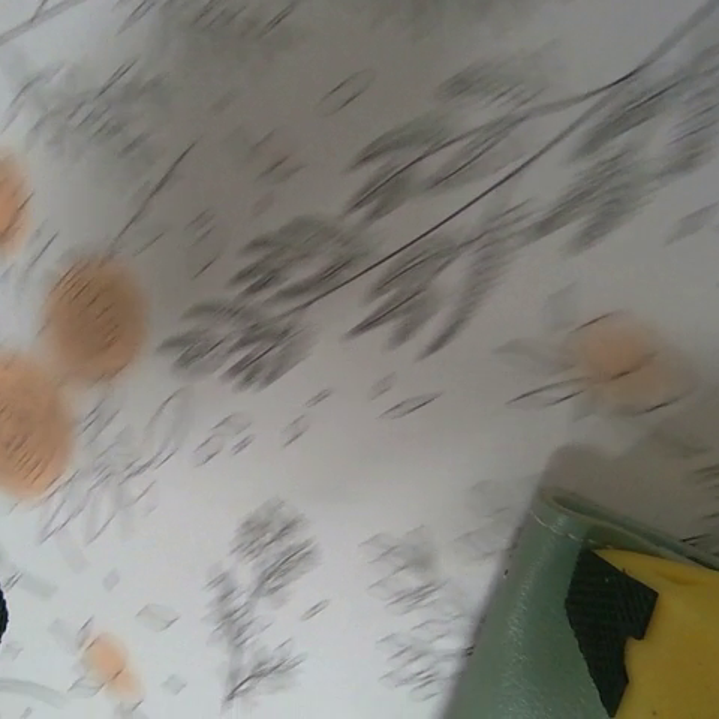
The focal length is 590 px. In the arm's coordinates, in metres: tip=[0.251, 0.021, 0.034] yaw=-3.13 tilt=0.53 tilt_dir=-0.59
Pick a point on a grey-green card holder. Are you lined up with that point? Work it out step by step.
Grey-green card holder: at (523, 644)
Going straight down, the gripper lands at: (342, 519)
Gap right in the picture ≈ 0.035 m
Gap up in the picture ≈ -0.017 m
Picture right, in the arm's axes = (cos(yaw), sin(yaw)) = (cos(-3.13), sin(-3.13)) = (-1.000, -0.012)
Picture up, in the arm's axes = (-sin(yaw), cos(yaw)) = (0.012, -1.000)
Move = gap right × picture right + gap up × picture up = 0.035 × (-1.000, -0.012) + (-0.017) × (0.012, -1.000) = (-0.035, 0.017) m
Goal = tip + move = (0.251, 0.021) + (-0.035, 0.017) = (0.216, 0.038) m
Length of the move = √((-0.035)² + 0.017²) = 0.039 m
Lined up (within 0.02 m)? 0.039 ≥ 0.02, so no
